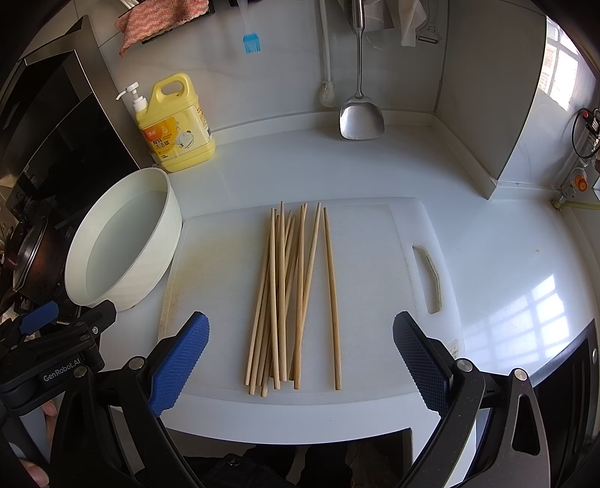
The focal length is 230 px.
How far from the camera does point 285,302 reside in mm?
259

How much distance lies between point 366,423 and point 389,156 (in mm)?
437

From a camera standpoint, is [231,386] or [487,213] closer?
[231,386]

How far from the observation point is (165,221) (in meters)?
0.286

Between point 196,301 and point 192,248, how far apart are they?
0.088 metres

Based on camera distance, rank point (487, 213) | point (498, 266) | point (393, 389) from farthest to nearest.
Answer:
point (487, 213), point (498, 266), point (393, 389)

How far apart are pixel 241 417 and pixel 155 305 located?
8.08 inches

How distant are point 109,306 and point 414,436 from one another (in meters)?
0.315

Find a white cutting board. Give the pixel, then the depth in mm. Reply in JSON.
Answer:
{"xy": [375, 263], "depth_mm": 279}

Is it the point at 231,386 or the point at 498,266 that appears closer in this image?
the point at 231,386

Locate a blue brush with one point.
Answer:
[251,41]

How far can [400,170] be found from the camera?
375 millimetres

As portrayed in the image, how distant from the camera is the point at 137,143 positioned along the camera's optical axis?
413 mm

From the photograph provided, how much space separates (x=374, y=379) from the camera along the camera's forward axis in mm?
212

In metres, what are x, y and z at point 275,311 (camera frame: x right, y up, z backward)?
(-0.029, -0.061, -0.249)

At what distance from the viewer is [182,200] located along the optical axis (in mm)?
399

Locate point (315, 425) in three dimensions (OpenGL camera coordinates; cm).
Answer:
(1.5, -17.9, -19.6)

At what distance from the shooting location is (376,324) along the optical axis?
241 mm

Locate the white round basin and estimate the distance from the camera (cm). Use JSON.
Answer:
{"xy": [124, 240], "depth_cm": 34.2}

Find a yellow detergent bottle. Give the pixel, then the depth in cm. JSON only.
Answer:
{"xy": [176, 124], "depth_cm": 35.4}

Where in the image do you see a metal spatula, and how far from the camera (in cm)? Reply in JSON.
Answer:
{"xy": [361, 116], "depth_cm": 38.4}

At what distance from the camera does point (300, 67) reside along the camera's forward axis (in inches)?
13.99
